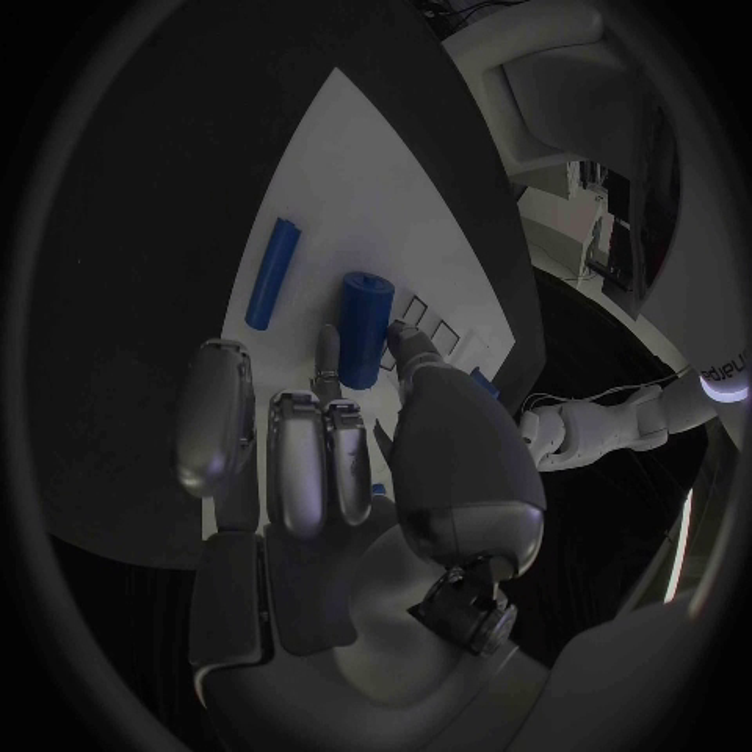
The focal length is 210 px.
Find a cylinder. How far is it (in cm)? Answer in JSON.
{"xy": [367, 298], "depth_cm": 11.5}
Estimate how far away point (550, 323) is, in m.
1.053
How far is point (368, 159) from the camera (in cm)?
10.2
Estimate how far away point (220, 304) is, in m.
0.105
